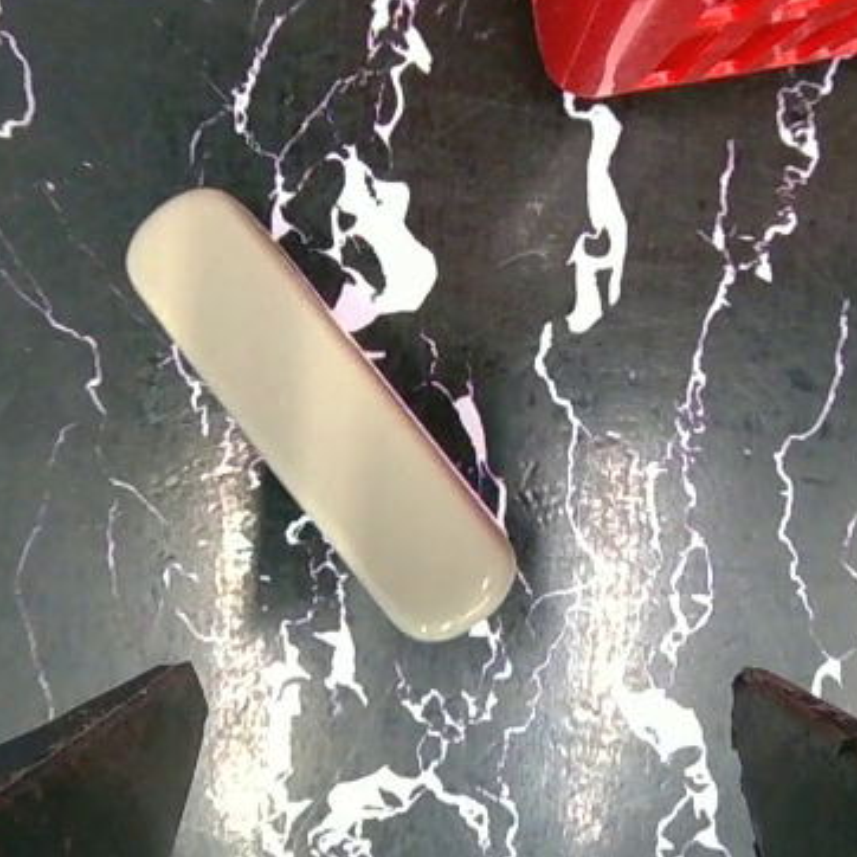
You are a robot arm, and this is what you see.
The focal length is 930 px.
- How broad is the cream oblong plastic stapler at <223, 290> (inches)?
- approximately 1.1 inches
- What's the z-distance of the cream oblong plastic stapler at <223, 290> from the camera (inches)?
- approximately 7.1 inches
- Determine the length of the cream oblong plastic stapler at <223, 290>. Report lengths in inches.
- approximately 4.1 inches
